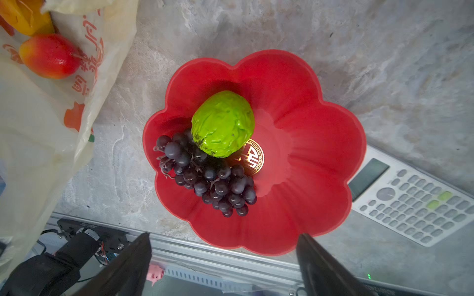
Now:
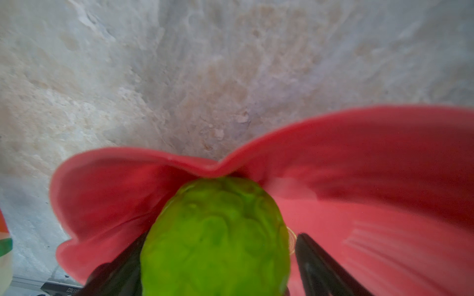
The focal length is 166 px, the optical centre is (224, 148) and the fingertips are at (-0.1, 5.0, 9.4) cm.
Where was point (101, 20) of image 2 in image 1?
[193, 26]
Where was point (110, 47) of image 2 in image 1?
[193, 37]
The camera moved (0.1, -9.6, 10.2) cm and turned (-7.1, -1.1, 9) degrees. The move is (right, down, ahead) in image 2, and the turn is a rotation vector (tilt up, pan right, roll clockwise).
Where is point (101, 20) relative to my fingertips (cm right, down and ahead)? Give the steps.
In image 1: (193, 26)
Lens distortion: small
With the camera's turn undone = (193, 26) rotated by (7.1, 1.1, -9) degrees = (171, -1)
Disparity in x = 171 − 101 = 70 px
Pixels from centre = 171 − 224 = -53 px
Depth = (focal length × move right − pixels from centre × move ahead) ÷ disparity = (166 × 0.1 − (-53) × 10.2) ÷ 70 = (16.6 − (-540.6)) ÷ 70 = 557.2 ÷ 70 = 8.0 cm
Right of the camera ≈ -5.9 cm
Down from the camera ≈ -5.8 cm
From the fingertips = (right, down, depth) − fingertips = (-5.9, -5.8, 8.0) − (-0.1, 5.0, 9.4) = (-5.8, -10.8, -1.4) cm
Would the fingertips close on that exact spot? no
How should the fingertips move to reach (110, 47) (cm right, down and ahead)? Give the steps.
In image 1: (193, 37)
Lens distortion: small
With the camera's turn undone = (193, 37) rotated by (7.1, 1.1, -9) degrees = (173, 12)
Disparity in x = 173 − 110 = 63 px
Pixels from centre = 173 − 224 = -51 px
Depth = (focal length × move right − pixels from centre × move ahead) ÷ disparity = (166 × 0.1 − (-51) × 10.2) ÷ 63 = (16.6 − (-520.2)) ÷ 63 = 536.8 ÷ 63 = 8.5 cm
Right of the camera ≈ -5.8 cm
Down from the camera ≈ -4.8 cm
From the fingertips = (right, down, depth) − fingertips = (-5.8, -4.8, 8.5) − (-0.1, 5.0, 9.4) = (-5.7, -9.8, -0.9) cm
Would the fingertips close on that exact spot? no
